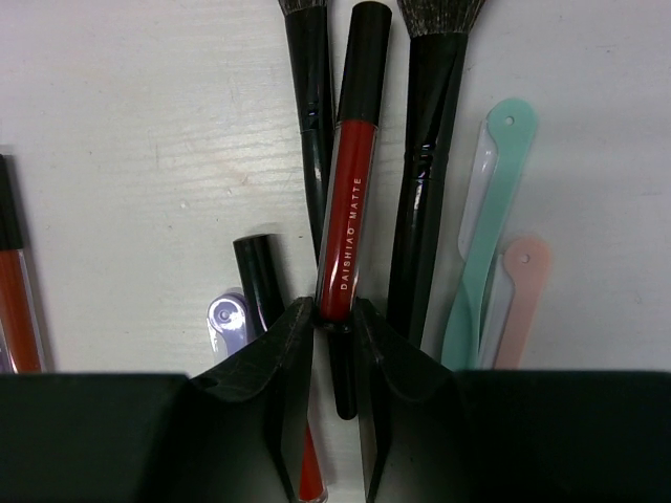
Claim one: the red-and-black lip gloss tube at column 346, row 199 sits left of the mint stick at column 488, row 210. Claim two: the red-and-black lip gloss tube at column 346, row 199 sits right of the mint stick at column 488, row 210. Which claim is true, the second claim or the first claim? the first claim
Sideways bump of the pink stick at column 519, row 293 with the gripper: leading edge is right or left, camera view? right
Which way should a virtual pan shift the view, right or left, so that the purple stick at column 225, row 320 drifts toward the edge? right
Trimming the image from the bottom edge upward, which of the mint stick at column 488, row 210 or the pink stick at column 519, row 293 stays visible longer? the mint stick
Which way should the gripper move sideways to back away from the pink stick at column 519, row 293, left or right, from the camera's view? left
